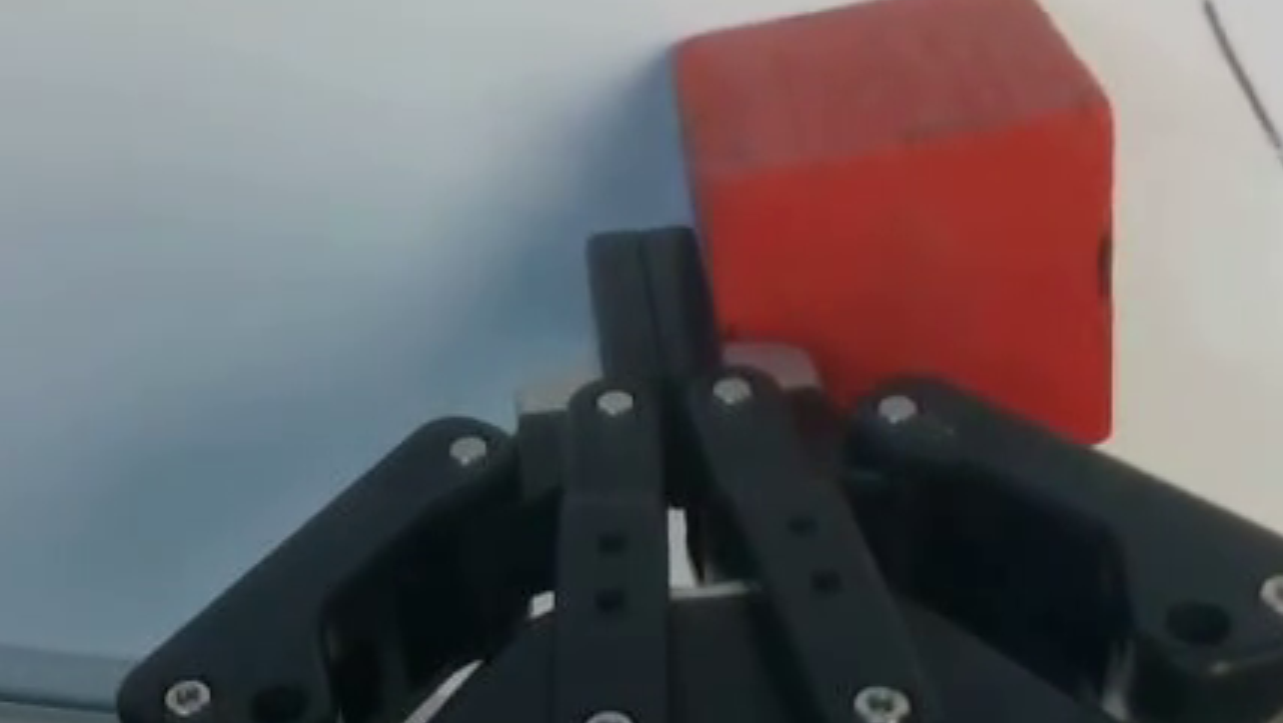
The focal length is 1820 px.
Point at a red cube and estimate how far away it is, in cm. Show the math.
Position in the image: (897, 172)
Edges: (696, 210), (1110, 210)
Apparent size = 1110 - 696 = 414 px
Actual size ≈ 4.8 cm
Depth = focal length · actual size / apparent size = 1820 · 4.8 / 414 = 21.1 cm
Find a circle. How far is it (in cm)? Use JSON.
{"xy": [1242, 58], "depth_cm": 27.0}
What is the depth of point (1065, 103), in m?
0.205
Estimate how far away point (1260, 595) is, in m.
0.160
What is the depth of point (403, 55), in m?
0.273
